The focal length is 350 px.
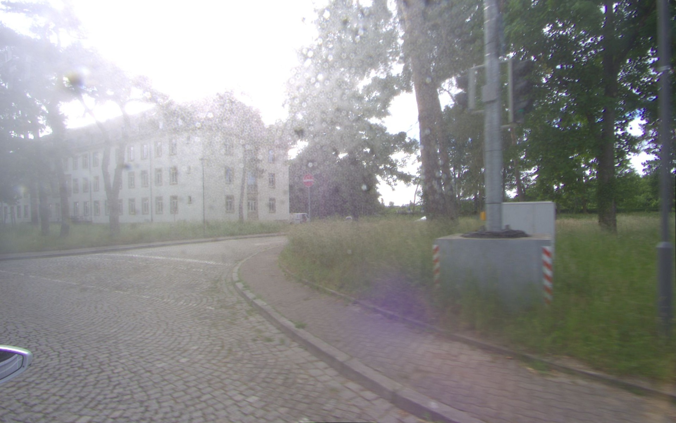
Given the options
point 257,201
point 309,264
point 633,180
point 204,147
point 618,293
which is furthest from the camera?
point 633,180

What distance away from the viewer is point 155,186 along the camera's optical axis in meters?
45.1

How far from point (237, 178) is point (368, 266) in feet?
135

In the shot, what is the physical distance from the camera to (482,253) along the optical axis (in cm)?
449

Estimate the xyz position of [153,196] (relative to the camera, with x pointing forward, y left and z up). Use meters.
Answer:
(45.32, 24.29, 2.73)

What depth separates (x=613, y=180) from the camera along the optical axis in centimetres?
1389

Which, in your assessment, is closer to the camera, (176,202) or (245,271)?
(245,271)

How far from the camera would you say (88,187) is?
5378 centimetres

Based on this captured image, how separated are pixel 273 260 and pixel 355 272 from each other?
18.0 ft

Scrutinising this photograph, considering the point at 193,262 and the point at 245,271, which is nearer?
the point at 245,271

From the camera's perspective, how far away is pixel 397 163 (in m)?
20.8

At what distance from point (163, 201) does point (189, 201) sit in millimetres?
4797

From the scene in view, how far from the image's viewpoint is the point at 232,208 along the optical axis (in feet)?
147

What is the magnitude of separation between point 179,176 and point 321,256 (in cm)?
4021

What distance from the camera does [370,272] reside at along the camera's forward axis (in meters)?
6.58

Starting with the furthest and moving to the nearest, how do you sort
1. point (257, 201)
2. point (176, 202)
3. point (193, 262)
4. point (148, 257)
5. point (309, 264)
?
point (257, 201) > point (176, 202) > point (148, 257) > point (193, 262) > point (309, 264)

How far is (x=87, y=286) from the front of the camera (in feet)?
26.3

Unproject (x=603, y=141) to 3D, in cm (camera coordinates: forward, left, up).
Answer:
(1415, -1084, 299)

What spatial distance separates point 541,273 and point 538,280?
0.32ft

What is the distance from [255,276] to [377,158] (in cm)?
1156

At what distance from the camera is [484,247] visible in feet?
14.6

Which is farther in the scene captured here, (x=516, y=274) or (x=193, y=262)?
(x=193, y=262)

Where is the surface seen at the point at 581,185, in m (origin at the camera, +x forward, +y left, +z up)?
(16.00, -11.23, 1.45)
